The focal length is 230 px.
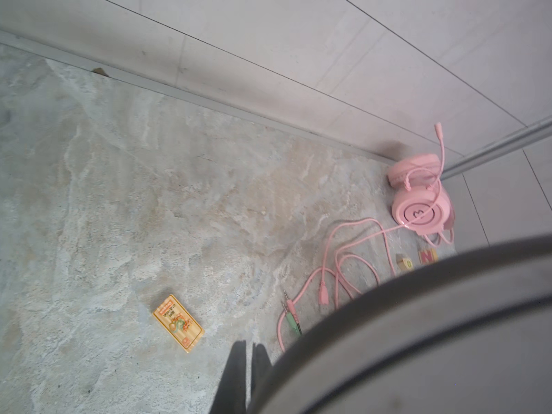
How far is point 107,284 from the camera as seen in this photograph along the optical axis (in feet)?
0.769

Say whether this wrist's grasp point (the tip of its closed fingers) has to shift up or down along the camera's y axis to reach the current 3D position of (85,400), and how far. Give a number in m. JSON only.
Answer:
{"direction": "down", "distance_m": 0.120}

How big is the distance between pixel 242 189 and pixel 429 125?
48.9 centimetres

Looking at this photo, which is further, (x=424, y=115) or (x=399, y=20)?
(x=424, y=115)

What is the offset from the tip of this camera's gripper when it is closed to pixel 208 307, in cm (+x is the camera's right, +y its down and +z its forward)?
(-7.5, 6.7, 19.7)

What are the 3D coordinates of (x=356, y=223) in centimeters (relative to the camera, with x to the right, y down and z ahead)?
(16.2, 3.4, 50.3)

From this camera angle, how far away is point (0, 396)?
0.536 feet

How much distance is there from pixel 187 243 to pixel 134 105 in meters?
0.208

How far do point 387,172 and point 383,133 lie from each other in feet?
0.291

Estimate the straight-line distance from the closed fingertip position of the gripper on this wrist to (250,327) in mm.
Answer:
241

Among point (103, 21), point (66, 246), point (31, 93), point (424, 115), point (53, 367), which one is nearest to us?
point (53, 367)

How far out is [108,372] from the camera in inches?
8.28

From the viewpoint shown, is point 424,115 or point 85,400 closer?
point 85,400

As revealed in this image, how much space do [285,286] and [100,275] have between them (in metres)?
0.250

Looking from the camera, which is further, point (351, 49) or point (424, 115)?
point (424, 115)

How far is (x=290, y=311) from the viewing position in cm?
35.1

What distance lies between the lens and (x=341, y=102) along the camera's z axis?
49.9 centimetres

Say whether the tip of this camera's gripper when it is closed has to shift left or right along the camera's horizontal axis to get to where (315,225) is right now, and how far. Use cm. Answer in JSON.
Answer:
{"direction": "right", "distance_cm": 8.4}

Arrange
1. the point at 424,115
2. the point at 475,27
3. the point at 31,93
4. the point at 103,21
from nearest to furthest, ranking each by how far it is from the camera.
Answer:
the point at 31,93 → the point at 103,21 → the point at 475,27 → the point at 424,115

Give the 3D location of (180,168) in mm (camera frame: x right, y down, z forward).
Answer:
(-143, -53, 331)

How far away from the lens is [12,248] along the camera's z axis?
0.200 m

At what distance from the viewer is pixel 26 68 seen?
0.862 ft

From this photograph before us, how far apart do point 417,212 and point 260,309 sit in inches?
15.93

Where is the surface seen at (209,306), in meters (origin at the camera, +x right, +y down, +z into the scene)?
(-0.088, 0.122, 0.288)

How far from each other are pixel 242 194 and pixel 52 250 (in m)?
0.249

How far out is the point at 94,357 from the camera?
208 mm

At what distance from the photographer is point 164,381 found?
9.23 inches
